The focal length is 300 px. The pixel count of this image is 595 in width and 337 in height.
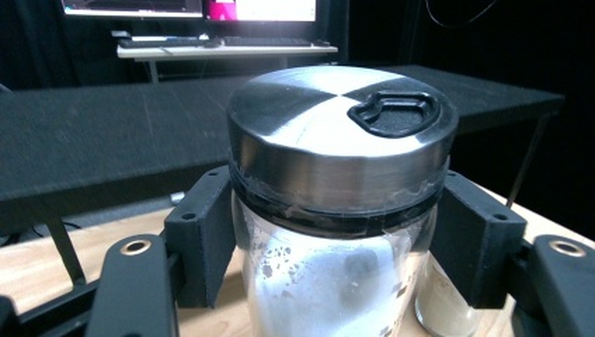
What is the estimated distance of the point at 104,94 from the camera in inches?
10.83

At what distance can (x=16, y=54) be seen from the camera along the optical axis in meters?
1.625

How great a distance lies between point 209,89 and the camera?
1.016 ft

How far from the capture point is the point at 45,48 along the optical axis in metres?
1.680

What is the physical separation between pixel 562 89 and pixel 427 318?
1107 mm

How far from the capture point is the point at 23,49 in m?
1.630

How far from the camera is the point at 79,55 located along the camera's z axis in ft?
5.750

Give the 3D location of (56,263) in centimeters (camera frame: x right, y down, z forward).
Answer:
(-25.7, 10.2, 32.3)

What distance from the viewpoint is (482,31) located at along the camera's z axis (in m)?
1.153

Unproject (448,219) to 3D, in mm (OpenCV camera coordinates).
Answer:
(41, 14, 81)

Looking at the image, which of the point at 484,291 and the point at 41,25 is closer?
the point at 484,291

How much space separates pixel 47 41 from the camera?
1.670 metres

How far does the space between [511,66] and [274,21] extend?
4.619 ft

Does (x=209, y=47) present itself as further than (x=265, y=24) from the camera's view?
No

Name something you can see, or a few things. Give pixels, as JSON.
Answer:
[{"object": "steel lid", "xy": [341, 132]}]

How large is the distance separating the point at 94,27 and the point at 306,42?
1225 mm

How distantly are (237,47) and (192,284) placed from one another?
5.674 ft

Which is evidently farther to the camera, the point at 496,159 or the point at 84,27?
the point at 84,27
